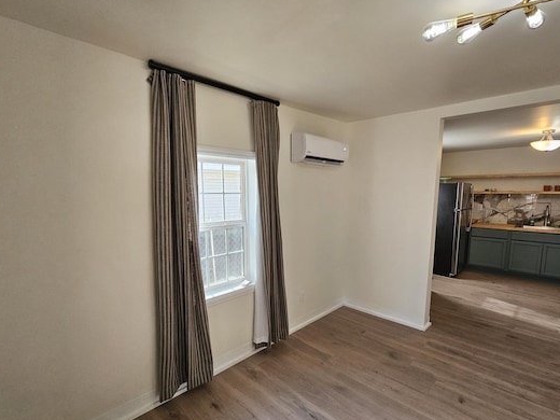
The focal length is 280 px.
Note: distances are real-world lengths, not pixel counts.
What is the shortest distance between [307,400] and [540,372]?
6.79ft

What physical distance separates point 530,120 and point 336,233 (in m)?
2.66

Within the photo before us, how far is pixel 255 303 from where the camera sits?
8.67 ft

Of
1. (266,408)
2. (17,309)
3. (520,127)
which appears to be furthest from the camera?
(520,127)

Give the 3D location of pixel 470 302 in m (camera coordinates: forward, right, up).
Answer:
(3.87, 2.71, -1.32)

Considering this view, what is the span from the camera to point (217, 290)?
246 centimetres

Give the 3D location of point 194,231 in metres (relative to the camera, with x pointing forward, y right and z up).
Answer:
(2.04, -0.63, -0.16)

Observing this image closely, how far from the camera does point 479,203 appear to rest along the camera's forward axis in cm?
593

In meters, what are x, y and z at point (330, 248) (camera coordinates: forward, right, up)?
(3.56, 0.65, -0.51)

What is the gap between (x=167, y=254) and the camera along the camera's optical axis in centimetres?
192

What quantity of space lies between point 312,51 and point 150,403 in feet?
8.65

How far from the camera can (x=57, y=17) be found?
1.45m

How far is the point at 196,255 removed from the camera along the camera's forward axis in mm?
2048

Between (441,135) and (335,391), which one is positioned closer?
(335,391)

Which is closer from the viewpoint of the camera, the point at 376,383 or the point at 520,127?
the point at 376,383

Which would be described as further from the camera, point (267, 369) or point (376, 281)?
point (376, 281)

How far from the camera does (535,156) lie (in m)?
5.26

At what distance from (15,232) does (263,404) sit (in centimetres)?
190

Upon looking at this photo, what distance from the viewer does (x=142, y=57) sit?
1.87m

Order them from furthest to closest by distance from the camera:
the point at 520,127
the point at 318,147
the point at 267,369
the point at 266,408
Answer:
the point at 520,127 → the point at 318,147 → the point at 267,369 → the point at 266,408

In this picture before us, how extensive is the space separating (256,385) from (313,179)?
2166mm

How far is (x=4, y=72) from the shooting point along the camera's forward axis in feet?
4.74

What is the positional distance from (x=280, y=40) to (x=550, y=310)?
15.3ft
